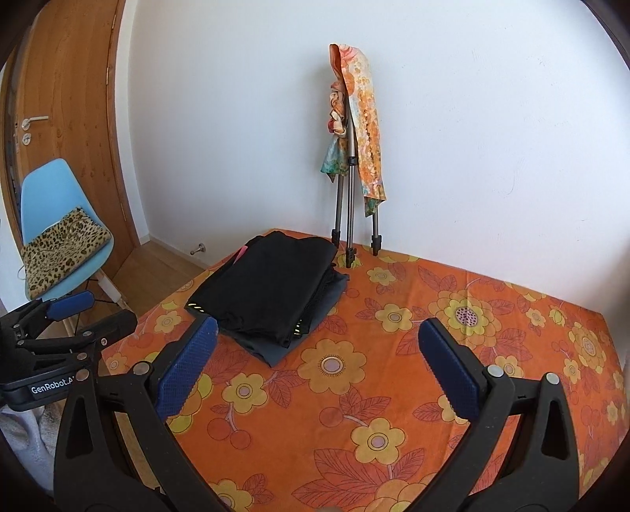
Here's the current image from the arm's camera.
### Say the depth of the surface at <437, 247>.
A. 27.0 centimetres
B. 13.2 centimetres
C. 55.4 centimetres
C. 55.4 centimetres

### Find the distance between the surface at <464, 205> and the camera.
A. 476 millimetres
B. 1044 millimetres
A. 476 millimetres

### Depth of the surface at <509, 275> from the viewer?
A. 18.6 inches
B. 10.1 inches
A. 18.6 inches

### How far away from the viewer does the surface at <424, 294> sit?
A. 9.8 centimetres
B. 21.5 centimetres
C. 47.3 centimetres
C. 47.3 centimetres

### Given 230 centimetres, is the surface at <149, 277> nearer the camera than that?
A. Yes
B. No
A. Yes

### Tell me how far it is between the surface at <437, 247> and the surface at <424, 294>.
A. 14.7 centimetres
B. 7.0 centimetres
A. 14.7 centimetres

